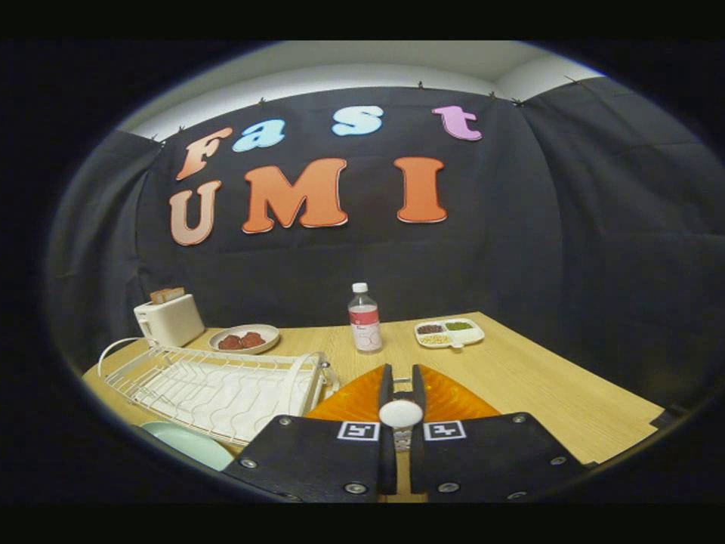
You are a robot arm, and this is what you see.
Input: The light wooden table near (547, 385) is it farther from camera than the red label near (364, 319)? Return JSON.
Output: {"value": false}
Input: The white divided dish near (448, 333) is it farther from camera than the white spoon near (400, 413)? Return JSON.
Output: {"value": true}
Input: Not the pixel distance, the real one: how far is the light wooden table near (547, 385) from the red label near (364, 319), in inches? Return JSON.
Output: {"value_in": 15.2}
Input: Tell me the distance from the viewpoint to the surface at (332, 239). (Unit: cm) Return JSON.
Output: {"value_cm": 75.6}
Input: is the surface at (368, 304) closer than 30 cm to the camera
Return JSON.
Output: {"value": false}
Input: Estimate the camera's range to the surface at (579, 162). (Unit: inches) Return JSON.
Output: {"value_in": 19.7}
